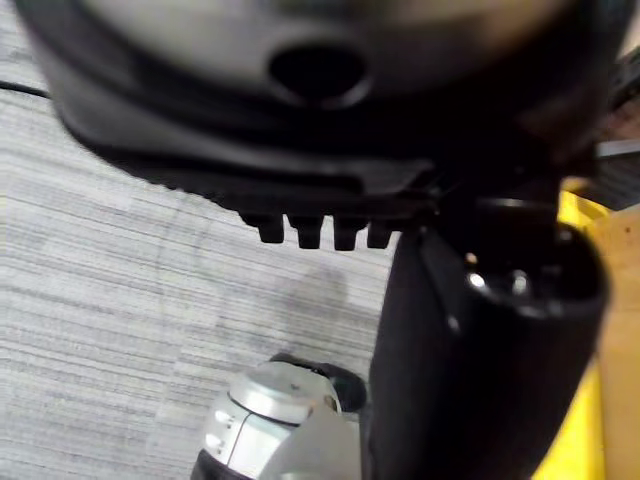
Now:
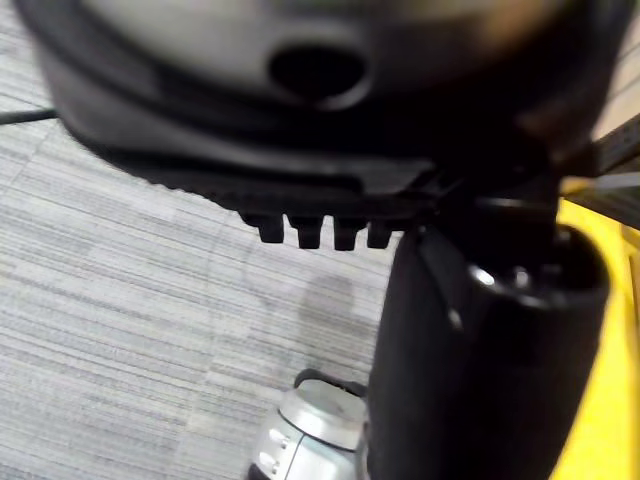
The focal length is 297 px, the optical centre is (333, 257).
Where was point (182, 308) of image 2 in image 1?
[145, 300]
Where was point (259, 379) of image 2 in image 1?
[230, 367]
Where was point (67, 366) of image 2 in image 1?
[27, 364]
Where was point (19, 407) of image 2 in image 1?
out of view
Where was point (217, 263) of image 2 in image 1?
[180, 252]
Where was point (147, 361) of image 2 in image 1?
[111, 355]
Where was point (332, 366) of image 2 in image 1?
[304, 350]
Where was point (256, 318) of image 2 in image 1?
[224, 306]
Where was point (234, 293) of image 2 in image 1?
[200, 282]
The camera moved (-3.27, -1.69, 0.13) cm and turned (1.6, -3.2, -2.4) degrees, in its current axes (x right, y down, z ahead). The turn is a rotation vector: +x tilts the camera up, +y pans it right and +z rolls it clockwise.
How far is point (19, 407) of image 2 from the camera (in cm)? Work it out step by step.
Match in image 1: out of view, so can't triangulate
Depth by eye ≈ 49.1 cm
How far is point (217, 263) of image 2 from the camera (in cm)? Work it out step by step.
Match in image 1: (180, 252)
Lens distortion: small
With the camera's turn undone = (180, 252) rotated by (-1.6, 3.2, 2.4) degrees = (201, 254)
Shift in x = 201 − 217 = -16 px
Pixels from centre = 201 − 333 = -132 px
Depth = (focal length × move right − pixels from centre × move ahead) / shift = (297 × (-3.27) − (-132) × 0.13) / (-16) = (-971.19 − (-17.16)) / (-16) = -954.03 / (-16) = 59.6 cm
